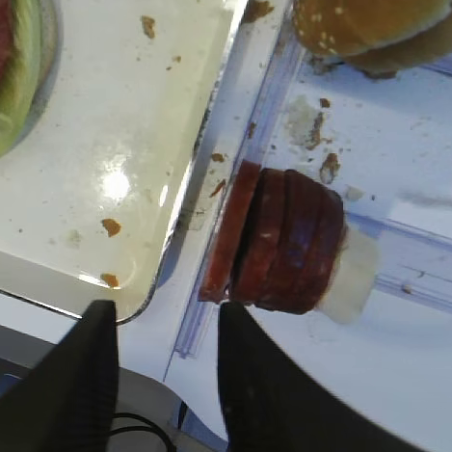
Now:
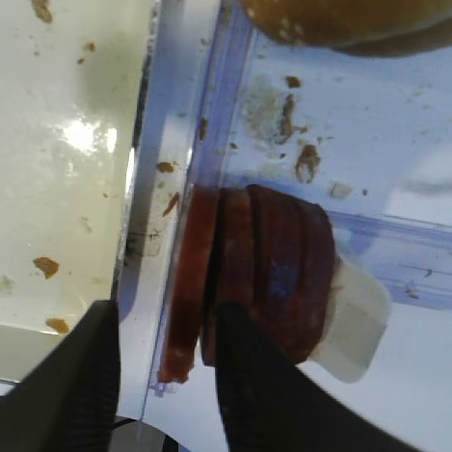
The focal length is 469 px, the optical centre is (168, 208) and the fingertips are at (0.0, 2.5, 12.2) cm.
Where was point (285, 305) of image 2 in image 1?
[302, 250]
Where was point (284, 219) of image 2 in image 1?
[308, 189]
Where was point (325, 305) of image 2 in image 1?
[332, 261]
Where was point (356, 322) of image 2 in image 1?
[355, 274]
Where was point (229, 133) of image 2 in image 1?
[271, 136]
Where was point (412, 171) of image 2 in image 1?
[412, 185]
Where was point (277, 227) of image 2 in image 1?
[302, 193]
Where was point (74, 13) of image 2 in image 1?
[171, 34]
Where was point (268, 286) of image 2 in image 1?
[291, 233]
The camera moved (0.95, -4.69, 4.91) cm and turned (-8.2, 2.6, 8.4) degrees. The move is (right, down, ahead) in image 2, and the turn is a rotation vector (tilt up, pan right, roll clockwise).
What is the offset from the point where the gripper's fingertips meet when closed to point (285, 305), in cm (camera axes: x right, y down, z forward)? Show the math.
Same point in image 1: (302, 250)
Lens distortion: small
Corrected for the turn = (302, 250) rotated by (8.2, -2.6, -8.4) degrees = (279, 165)
Parallax in y = 165 − 305 = -140 px
Pixels from centre = 165 − 208 = -43 px
Depth = (focal length × move down − pixels from centre × move ahead) / parallax = (469 × (-4.69) − (-43) × 4.91) / (-140) = (-2199.61 − (-211.13)) / (-140) = -1988.48 / (-140) = 14.2 cm
Right of the camera = (x − centre x) × depth / focal length = (285 − 168) × 14.2 / 469 = 3.5 cm
Down from the camera = (y − centre y) × depth / focal length = (305 − 208) × 14.2 / 469 = 2.9 cm
Offset = (right, down, depth) − fingertips = (3.5, 2.9, 14.2) − (0.0, 2.5, 12.2) = (3.5, 0.4, 2.0) cm
Would closing now pinch that exact spot? no
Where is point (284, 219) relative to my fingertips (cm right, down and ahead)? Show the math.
Same point in image 1: (308, 189)
Lens distortion: small
Corrected for the turn = (308, 189) rotated by (8.2, -2.6, -8.4) degrees = (278, 103)
Parallax in y = 103 − 219 = -116 px
Pixels from centre = 103 − 208 = -105 px
Depth = (focal length × move down − pixels from centre × move ahead) / parallax = (469 × (-4.69) − (-105) × 4.91) / (-116) = (-2199.61 − (-515.55)) / (-116) = -1684.06 / (-116) = 14.5 cm
Right of the camera = (x − centre x) × depth / focal length = (284 − 168) × 14.5 / 469 = 3.6 cm
Down from the camera = (y − centre y) × depth / focal length = (219 − 208) × 14.5 / 469 = 0.3 cm
Offset = (right, down, depth) − fingertips = (3.6, 0.3, 14.5) − (0.0, 2.5, 12.2) = (3.6, -2.2, 2.3) cm
Would closing now pinch that exact spot? no
